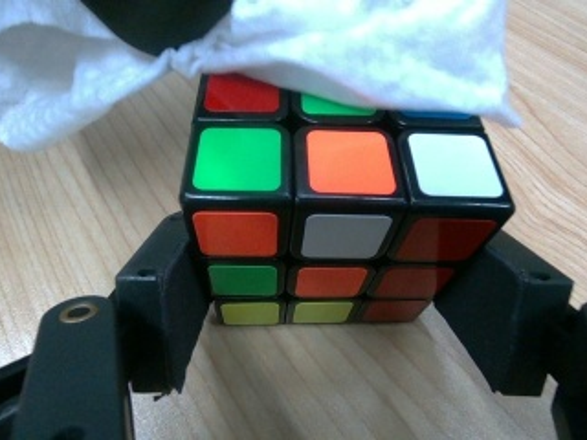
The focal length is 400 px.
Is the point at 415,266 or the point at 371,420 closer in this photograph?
the point at 415,266

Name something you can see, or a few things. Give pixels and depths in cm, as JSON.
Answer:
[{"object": "cube", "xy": [343, 211], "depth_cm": 6.0}, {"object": "wipe", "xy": [307, 43], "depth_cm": 6.2}]

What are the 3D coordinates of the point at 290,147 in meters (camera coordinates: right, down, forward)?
(-0.001, -0.012, 0.065)

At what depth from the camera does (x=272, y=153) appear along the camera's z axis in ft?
0.21

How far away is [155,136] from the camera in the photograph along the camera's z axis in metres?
0.15

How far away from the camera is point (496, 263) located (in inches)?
2.63

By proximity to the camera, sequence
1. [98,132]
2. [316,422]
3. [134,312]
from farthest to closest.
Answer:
[98,132], [316,422], [134,312]

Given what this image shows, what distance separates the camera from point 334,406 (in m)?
0.10

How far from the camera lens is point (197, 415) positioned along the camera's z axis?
9.6cm

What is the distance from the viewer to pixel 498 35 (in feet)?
0.21

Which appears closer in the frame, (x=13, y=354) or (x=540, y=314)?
(x=540, y=314)

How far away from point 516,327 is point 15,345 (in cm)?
11.6

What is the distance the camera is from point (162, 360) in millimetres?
62

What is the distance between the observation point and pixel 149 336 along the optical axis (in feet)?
0.20

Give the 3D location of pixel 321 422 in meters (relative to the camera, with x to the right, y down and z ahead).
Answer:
(0.007, 0.049, 0.097)

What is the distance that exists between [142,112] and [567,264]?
0.16 m

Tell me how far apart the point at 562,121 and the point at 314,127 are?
14.4 cm

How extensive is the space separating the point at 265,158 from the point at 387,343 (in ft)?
0.23
